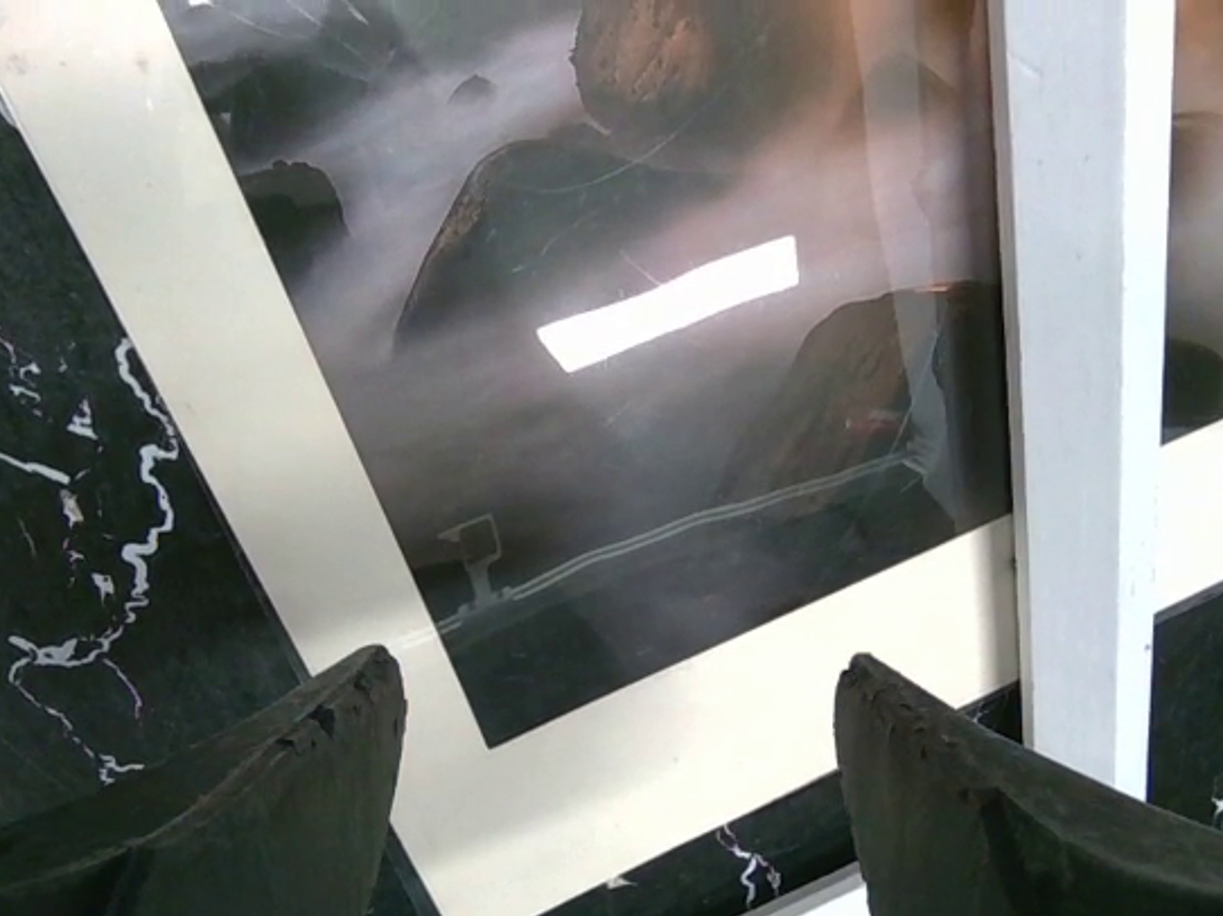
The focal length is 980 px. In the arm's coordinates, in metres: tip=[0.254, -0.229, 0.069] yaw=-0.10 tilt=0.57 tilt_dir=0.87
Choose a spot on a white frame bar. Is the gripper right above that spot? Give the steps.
White frame bar: at (1081, 68)
Going straight down, the gripper lands at: (530, 545)
Error right in the picture ≈ 0.100 m
Error up in the picture ≈ 0.086 m
Picture right, in the arm's axes = (cos(yaw), sin(yaw)) = (cos(-0.10), sin(-0.10)) = (0.995, -0.100)
Picture up, in the arm's axes = (-sin(yaw), cos(yaw)) = (0.100, 0.995)
Move = error right × picture right + error up × picture up = 0.100 × (0.995, -0.100) + 0.086 × (0.100, 0.995) = (0.108, 0.076) m
New position = tip + move = (0.254, -0.229) + (0.108, 0.076) = (0.362, -0.153) m
Length of the move = √(0.108² + 0.076²) = 0.132 m
Lined up (within 0.02 m)? 0.132 ≥ 0.02, so no
